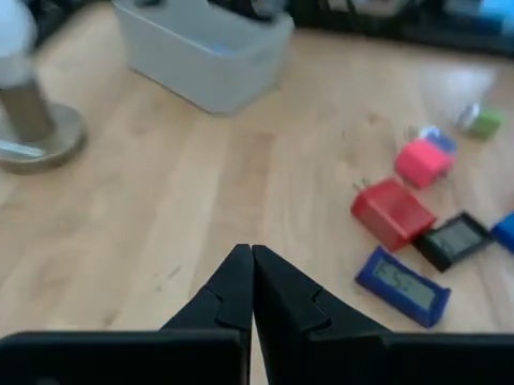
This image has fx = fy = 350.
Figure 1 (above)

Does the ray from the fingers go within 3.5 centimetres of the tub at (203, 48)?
no
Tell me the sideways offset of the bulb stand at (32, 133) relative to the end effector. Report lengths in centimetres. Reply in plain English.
About 19.4 centimetres to the left, I think.
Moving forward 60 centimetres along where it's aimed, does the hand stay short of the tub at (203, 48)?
no
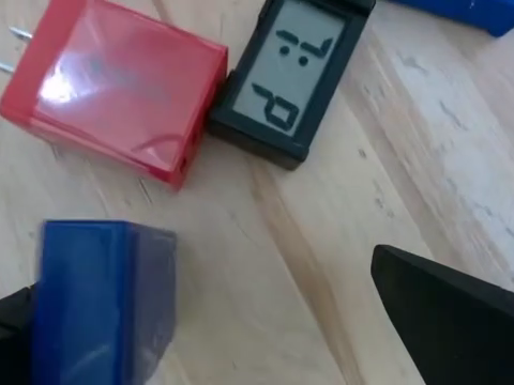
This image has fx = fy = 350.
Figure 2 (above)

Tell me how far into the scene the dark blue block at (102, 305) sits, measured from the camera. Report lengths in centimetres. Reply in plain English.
Roughly 5.8 centimetres.
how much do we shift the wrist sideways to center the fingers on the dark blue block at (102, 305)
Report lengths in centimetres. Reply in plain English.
Just about 2.9 centimetres to the left.
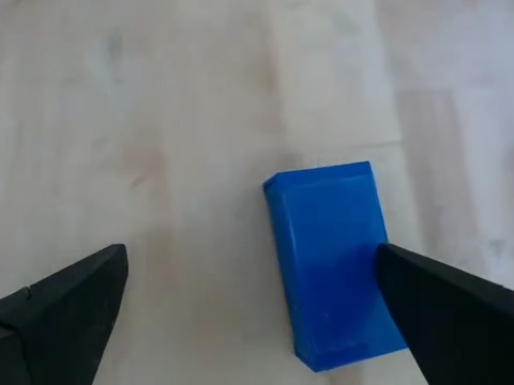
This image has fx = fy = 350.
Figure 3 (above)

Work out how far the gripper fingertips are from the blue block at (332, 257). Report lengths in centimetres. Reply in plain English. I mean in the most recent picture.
2.6 centimetres from the fingertips.
